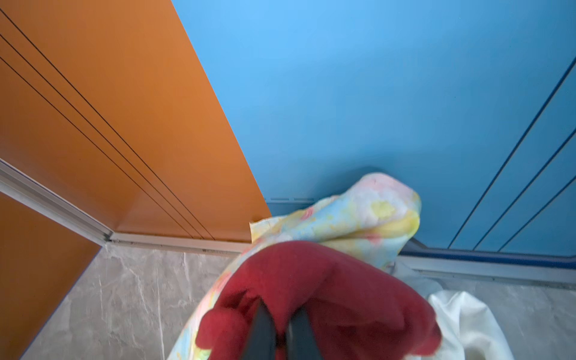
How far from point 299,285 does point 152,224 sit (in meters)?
0.635

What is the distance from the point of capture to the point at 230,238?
0.536 metres

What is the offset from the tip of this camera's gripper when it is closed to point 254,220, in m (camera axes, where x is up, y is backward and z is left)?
(-0.045, -0.350, 0.059)

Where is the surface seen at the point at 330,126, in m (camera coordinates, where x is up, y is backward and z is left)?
(0.053, -0.244, -0.058)

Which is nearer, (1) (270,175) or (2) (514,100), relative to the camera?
(2) (514,100)

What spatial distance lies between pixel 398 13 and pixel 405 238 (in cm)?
18.2

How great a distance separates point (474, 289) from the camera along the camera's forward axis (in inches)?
13.29

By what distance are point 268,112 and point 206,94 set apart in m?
0.079

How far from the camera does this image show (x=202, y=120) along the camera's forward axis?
27.7cm

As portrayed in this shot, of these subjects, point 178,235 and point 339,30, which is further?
point 178,235

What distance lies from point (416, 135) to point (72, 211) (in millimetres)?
849

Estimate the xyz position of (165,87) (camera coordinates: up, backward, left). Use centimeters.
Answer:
(10.1, -25.2, 14.5)

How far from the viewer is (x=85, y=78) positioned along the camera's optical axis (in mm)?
262

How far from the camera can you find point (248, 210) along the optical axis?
0.420m

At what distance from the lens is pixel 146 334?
0.421m

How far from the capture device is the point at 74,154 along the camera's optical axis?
395 millimetres

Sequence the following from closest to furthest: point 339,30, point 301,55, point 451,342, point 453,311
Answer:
point 339,30 → point 301,55 → point 451,342 → point 453,311

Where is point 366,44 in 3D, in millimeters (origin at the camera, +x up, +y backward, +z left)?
(108, -179, -75)

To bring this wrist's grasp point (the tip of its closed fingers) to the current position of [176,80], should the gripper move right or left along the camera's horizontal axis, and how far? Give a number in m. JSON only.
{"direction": "left", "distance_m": 0.125}

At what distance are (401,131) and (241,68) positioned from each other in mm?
190

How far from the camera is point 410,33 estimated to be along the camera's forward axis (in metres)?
0.168

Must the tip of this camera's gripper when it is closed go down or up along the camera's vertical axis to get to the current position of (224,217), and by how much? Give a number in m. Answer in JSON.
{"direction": "down", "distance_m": 0.042}

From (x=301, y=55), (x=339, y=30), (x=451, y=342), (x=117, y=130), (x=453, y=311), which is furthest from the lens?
(x=117, y=130)

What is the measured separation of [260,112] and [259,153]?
66 millimetres

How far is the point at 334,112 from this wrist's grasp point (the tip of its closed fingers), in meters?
0.189

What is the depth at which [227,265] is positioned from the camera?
0.474 meters
